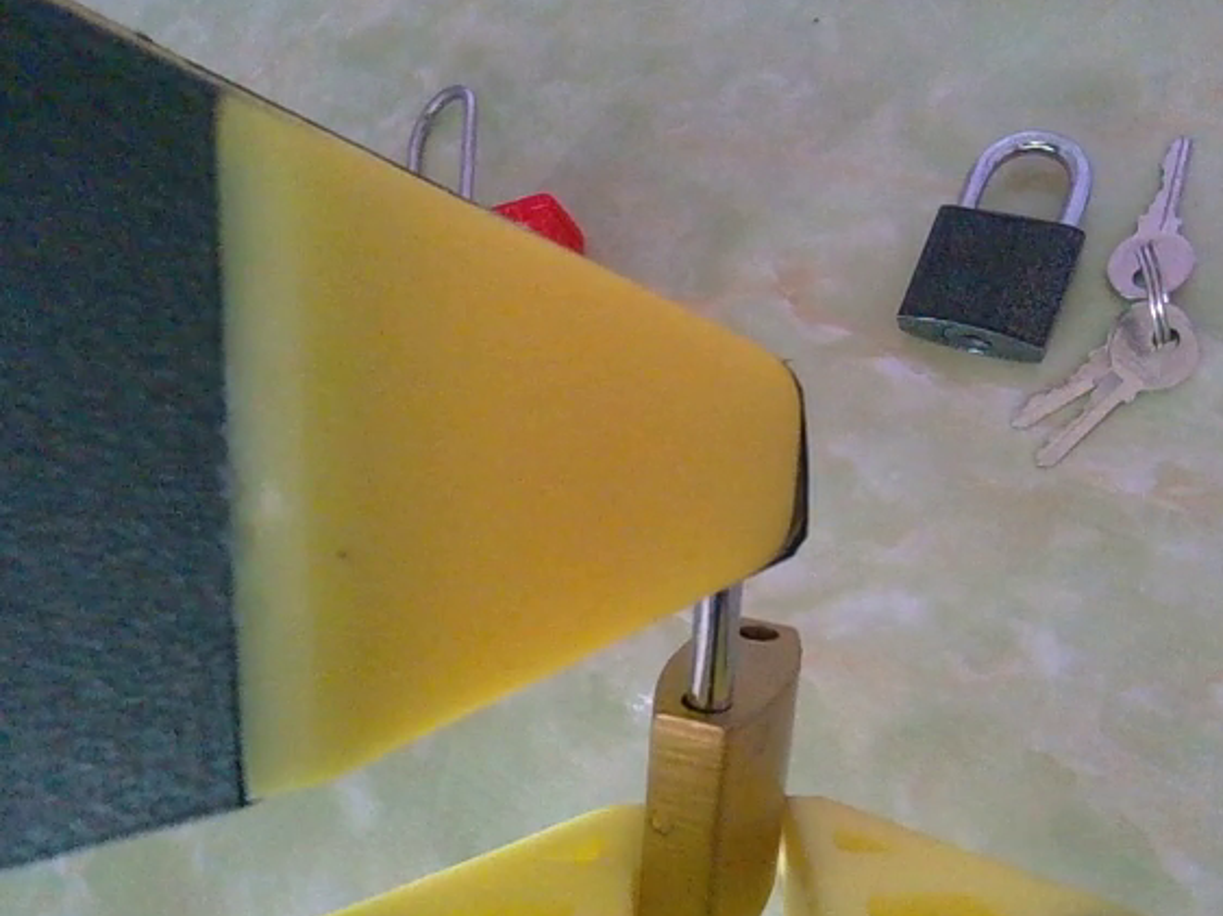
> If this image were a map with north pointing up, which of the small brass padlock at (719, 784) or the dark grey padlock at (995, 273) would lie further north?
the dark grey padlock
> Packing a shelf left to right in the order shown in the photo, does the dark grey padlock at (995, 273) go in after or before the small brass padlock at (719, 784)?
after
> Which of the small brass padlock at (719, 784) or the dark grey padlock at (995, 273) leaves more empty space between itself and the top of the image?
the small brass padlock
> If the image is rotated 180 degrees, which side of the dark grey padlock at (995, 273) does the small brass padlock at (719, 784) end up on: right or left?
right
